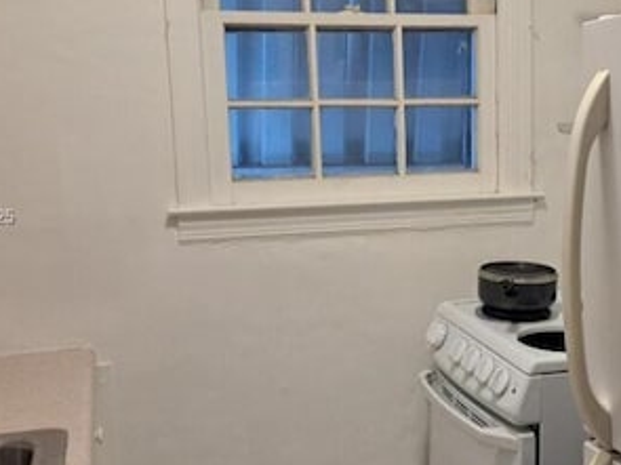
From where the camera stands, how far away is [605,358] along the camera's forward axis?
113cm

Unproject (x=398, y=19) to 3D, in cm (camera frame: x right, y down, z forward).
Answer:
(23, -56, 214)

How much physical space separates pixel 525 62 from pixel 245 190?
0.81 meters

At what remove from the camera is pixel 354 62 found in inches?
85.6

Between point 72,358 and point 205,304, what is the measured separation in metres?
0.32

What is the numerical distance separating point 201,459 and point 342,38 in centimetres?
114

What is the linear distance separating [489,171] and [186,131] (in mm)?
804

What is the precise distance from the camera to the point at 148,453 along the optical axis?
210cm

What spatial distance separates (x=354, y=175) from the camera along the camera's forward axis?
86.8 inches

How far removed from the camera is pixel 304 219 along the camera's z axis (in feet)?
6.84

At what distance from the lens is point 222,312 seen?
209cm

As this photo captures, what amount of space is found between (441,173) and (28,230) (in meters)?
1.04

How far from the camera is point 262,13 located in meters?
2.08

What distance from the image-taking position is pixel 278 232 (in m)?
2.08

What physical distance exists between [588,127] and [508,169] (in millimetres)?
1109

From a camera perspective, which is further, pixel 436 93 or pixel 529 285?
pixel 436 93

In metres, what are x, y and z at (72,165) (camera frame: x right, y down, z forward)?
(-0.54, -0.16, 1.98)

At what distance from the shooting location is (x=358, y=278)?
214 cm

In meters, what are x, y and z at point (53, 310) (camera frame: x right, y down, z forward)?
(-0.59, 0.18, 2.02)
